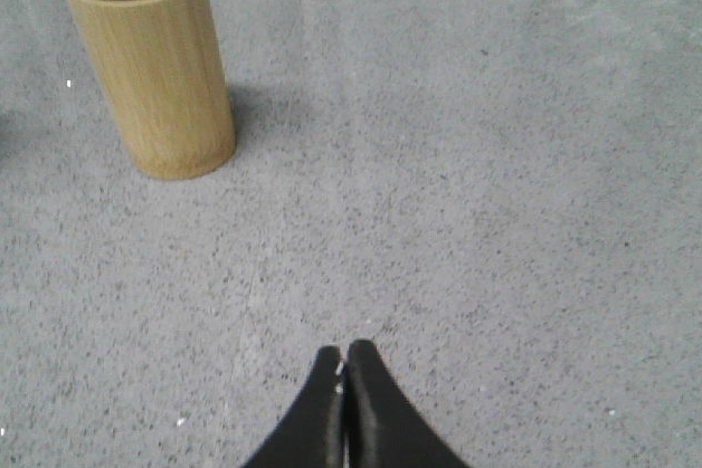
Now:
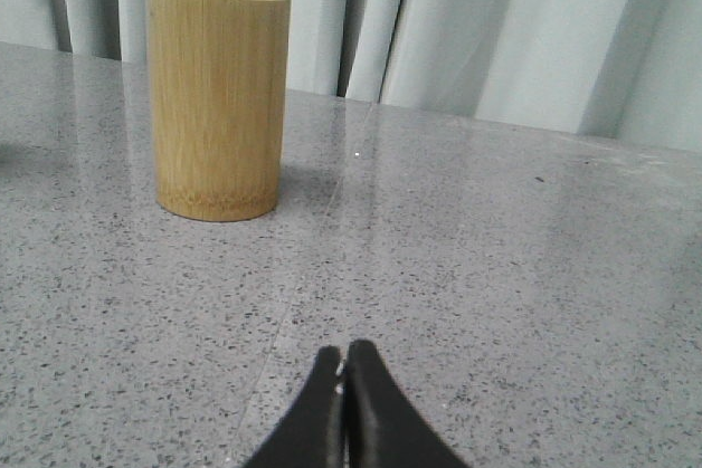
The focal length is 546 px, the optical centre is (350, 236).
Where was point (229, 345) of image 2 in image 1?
[215, 312]
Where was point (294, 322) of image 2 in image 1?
[261, 280]
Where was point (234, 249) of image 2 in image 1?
[206, 210]
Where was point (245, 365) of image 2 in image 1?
[229, 328]
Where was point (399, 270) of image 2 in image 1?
[344, 206]
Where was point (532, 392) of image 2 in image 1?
[439, 314]
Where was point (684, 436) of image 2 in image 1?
[545, 334]
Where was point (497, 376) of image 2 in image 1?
[415, 304]
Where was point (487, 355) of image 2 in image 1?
[409, 285]
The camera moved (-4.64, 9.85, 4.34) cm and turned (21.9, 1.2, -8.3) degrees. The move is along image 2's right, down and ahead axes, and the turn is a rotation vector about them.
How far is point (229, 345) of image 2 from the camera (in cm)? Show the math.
Same point in image 1: (215, 312)
Lens distortion: small
With the camera's turn undone = (215, 312) rotated by (-21.9, -1.2, 8.3) degrees = (156, 524)
Shift in y = 524 - 345 = 179 px
Pixels from centre = 524 - 236 = 288 px
Depth = (focal length * move down - pixels from centre * move ahead) / shift = (546 * 9.85 - 288 * 4.34) / 179 = (5378.1 - 1249.92) / 179 = 4128.18 / 179 = 23.1 cm
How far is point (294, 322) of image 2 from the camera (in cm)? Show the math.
Same point in image 1: (261, 280)
Lens distortion: small
With the camera's turn undone = (261, 280) rotated by (-21.9, -1.2, 8.3) degrees = (216, 491)
Shift in y = 491 - 322 = 169 px
Pixels from centre = 491 - 236 = 255 px
Depth = (focal length * move down - pixels from centre * move ahead) / shift = (546 * 9.85 - 255 * 4.34) / 169 = (5378.1 - 1106.7) / 169 = 4271.4 / 169 = 25.3 cm
